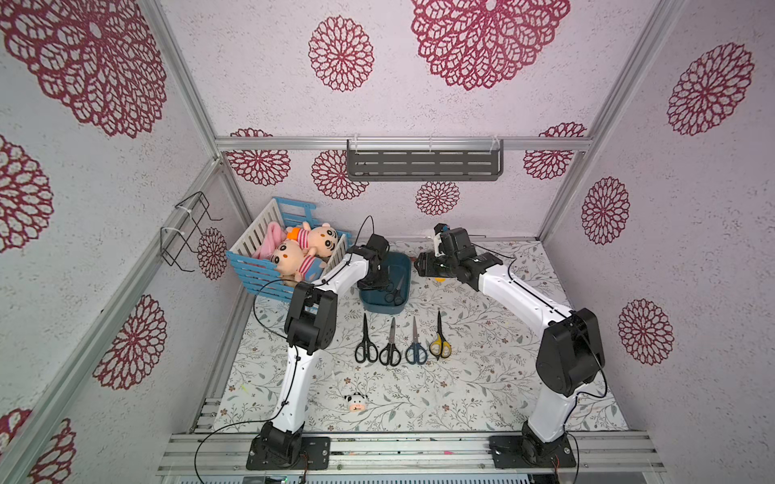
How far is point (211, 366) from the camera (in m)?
0.956
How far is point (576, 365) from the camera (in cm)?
48.9
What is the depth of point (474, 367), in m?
0.902
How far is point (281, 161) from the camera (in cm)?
102.0
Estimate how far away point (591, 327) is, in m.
0.493
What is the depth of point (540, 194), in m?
1.145
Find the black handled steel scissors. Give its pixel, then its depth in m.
(390, 354), 0.923 m
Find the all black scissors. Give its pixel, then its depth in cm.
(366, 350), 93.0 cm
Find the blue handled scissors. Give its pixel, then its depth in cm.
(416, 352), 92.8 cm
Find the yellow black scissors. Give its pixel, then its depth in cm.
(439, 347), 93.5 cm
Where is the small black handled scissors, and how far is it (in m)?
(398, 300), 1.048 m
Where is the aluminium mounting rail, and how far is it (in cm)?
(480, 453), 77.3 cm
